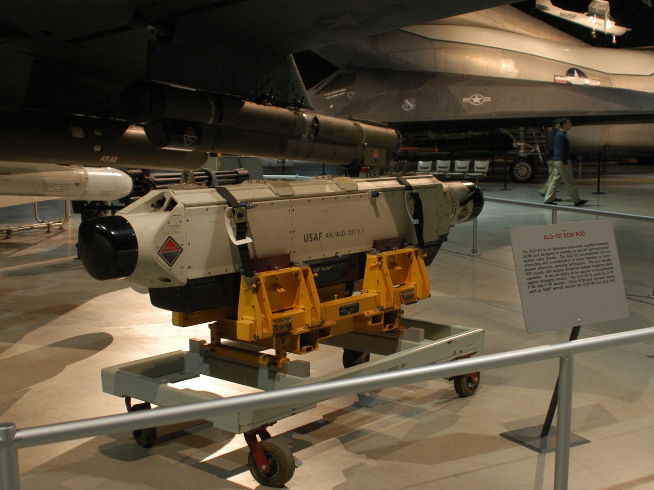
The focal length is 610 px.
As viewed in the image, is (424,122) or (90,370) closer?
(90,370)

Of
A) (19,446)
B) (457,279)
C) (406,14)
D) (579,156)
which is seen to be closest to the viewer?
(19,446)

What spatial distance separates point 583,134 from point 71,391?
19.9 m

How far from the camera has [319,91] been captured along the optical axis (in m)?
19.0

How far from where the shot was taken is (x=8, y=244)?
1088 cm

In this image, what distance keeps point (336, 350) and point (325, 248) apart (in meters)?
1.46

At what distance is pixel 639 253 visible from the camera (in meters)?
9.19

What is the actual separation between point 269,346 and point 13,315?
4023 mm

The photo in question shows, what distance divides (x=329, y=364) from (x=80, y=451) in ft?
6.89

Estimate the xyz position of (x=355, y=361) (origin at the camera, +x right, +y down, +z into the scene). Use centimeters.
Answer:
(23, 94, 493)

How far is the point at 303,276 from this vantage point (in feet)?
12.8

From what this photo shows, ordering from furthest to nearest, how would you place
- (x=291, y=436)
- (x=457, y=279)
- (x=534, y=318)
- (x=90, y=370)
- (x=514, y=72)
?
1. (x=514, y=72)
2. (x=457, y=279)
3. (x=90, y=370)
4. (x=291, y=436)
5. (x=534, y=318)

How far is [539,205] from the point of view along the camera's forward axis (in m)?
8.37

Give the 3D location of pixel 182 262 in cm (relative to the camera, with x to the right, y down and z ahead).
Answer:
(-83, 10, 352)

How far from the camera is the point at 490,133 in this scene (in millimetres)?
20320

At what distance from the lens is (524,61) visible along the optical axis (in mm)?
19600

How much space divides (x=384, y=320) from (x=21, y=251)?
26.0ft

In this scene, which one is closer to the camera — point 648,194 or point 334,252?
point 334,252

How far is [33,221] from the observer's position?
13.7 metres

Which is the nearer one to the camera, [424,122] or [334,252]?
[334,252]

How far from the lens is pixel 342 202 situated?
4.36m

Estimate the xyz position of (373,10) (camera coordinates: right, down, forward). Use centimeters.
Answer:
(45, -226, 590)

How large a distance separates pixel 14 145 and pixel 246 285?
441cm
